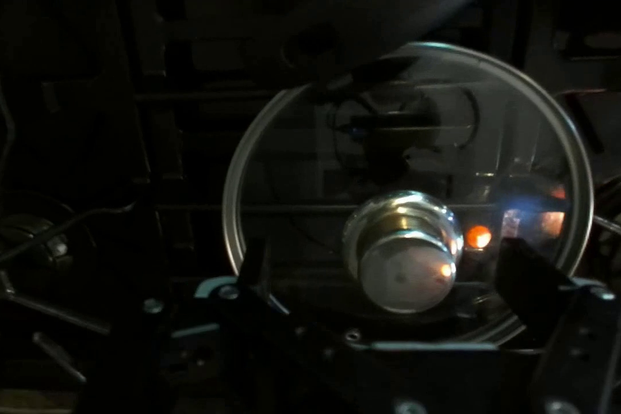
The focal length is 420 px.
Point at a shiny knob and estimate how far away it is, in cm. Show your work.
Pixel: (402, 236)
Opposite edges: (403, 191), (403, 313)
Span in pixels = 313 - 191 = 122 px
Real span ≈ 5.8 cm
Depth = focal length × real span / span in pixels = 420 × 5.8 / 122 = 20.0 cm
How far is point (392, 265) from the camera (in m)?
0.188
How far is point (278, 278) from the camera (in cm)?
27.3
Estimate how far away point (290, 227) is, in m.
0.259
